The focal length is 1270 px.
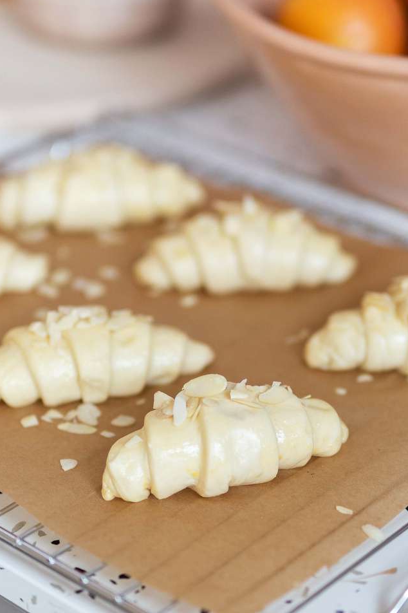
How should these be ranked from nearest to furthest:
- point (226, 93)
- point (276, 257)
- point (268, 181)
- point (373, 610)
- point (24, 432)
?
point (373, 610) → point (24, 432) → point (276, 257) → point (268, 181) → point (226, 93)

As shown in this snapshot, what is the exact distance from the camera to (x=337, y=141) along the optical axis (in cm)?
99

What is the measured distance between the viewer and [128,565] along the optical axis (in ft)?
2.09

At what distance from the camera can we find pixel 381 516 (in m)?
0.68

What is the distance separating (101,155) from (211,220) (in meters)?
0.14

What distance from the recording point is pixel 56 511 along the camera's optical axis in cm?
68

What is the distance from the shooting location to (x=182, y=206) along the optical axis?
1002mm

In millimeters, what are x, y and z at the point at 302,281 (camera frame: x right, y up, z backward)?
(70, 18, -908)

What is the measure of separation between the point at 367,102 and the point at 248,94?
35 centimetres

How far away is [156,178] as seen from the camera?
996 millimetres

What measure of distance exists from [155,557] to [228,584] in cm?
4

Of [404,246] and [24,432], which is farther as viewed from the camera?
[404,246]

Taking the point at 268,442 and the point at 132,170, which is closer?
the point at 268,442

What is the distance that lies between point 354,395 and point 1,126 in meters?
0.53

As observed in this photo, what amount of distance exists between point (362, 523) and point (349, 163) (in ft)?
1.36

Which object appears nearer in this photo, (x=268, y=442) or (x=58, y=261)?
(x=268, y=442)

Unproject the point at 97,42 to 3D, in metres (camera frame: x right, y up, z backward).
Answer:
(-0.11, 0.26, -1.29)

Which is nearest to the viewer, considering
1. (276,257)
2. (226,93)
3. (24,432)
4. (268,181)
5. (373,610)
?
(373,610)

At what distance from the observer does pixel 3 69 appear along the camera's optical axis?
1266mm

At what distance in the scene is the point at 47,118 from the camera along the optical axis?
1174 millimetres

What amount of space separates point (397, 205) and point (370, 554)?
45 cm

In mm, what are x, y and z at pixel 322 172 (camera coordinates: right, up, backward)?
(103, 115, -1103)

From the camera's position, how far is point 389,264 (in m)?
0.93
